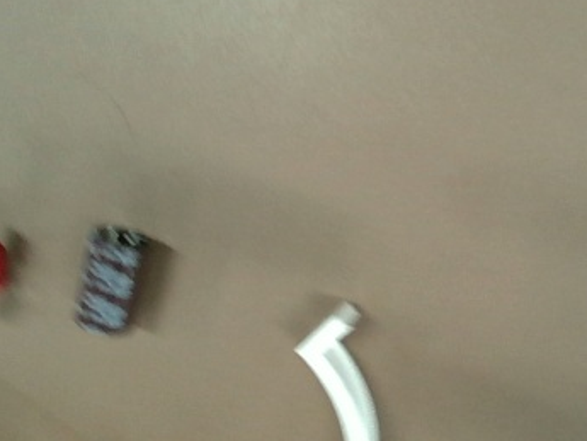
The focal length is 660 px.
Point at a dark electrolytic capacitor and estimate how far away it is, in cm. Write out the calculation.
Location: (114, 249)
Edges: (97, 332), (120, 229)
Size in pixels = √((120 − 97)² + (332 − 229)²) = 106 px
Physical size ≈ 5.0 cm
Distance = focal length × physical size ÷ size in pixels = 660 × 5.0 ÷ 106 = 31.1 cm
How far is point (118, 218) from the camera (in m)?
0.33
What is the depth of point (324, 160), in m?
0.30
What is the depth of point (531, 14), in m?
0.27
